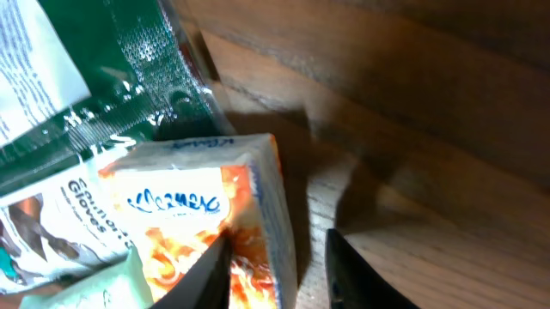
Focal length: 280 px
viewer distance to the spot at pixel (16,181):
12.5 cm.
the spot at pixel (229,169) or the spot at pixel (301,182) nearer camera:
The spot at pixel (229,169).
true distance the spot at pixel (407,188) to the spot at pixel (229,169):
5.5 cm.
the spot at pixel (26,151)/the spot at pixel (290,27) closer to camera:
The spot at pixel (290,27).
distance between the spot at pixel (85,148) and the spot at pixel (26,151):
3.4 cm.
the spot at pixel (290,27) to the spot at pixel (301,182) dist:
5.0 cm.
nearer to lens (the spot at pixel (85,148) / the spot at pixel (407,188)):
The spot at pixel (407,188).
